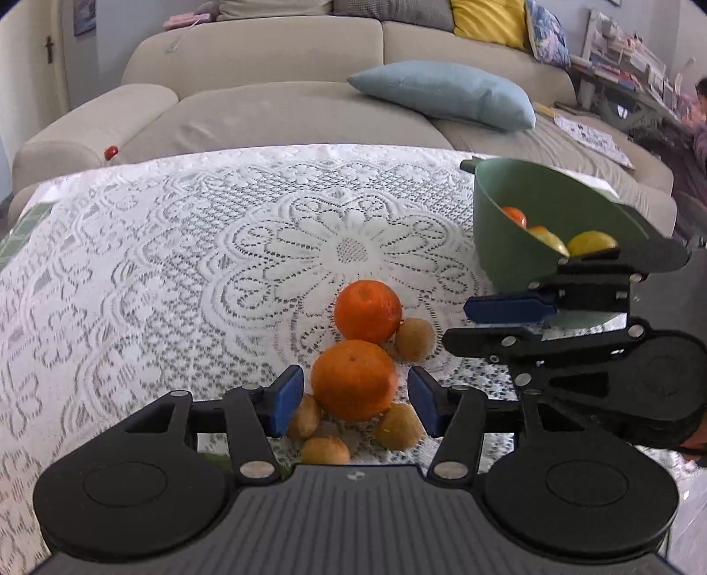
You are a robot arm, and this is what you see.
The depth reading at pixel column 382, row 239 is 0.31 meters.
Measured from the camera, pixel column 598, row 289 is 0.14 meters away.
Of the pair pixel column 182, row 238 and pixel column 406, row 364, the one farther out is pixel column 182, row 238.
